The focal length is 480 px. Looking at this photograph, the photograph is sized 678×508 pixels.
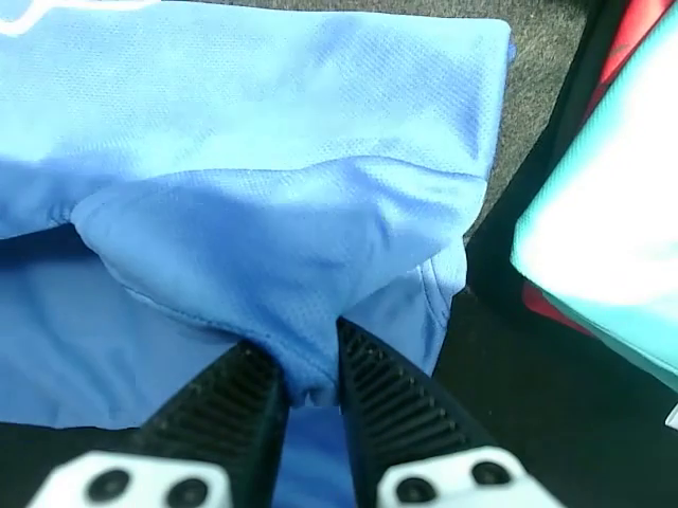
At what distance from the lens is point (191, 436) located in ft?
0.28

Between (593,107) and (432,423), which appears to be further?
(593,107)

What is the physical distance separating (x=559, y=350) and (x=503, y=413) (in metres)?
0.05

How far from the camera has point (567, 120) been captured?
0.21 m

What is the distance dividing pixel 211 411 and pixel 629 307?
0.15 m

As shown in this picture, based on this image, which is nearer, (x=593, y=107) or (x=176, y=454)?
(x=176, y=454)

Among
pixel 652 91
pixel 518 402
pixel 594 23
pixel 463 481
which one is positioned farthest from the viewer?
pixel 518 402

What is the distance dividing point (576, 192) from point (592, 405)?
6.00 inches

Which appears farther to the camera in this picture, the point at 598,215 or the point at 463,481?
the point at 598,215

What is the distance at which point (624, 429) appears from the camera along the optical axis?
269mm

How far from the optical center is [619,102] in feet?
0.54

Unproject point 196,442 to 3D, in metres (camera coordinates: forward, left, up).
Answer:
(0.086, 0.027, -0.034)

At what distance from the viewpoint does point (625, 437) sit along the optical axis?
0.887ft

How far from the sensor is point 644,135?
16.1 centimetres

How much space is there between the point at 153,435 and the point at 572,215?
0.487 ft

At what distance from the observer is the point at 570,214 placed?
0.555ft

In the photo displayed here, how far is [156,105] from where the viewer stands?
0.16m

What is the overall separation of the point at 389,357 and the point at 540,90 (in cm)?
16.1

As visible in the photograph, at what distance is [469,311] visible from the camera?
0.812ft

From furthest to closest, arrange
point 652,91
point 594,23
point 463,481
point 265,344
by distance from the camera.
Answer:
1. point 594,23
2. point 652,91
3. point 265,344
4. point 463,481

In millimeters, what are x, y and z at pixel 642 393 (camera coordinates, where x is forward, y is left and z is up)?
(262, -160, -76)

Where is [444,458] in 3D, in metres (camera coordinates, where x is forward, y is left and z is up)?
(0.079, -0.016, -0.034)

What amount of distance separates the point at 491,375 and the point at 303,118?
174 millimetres
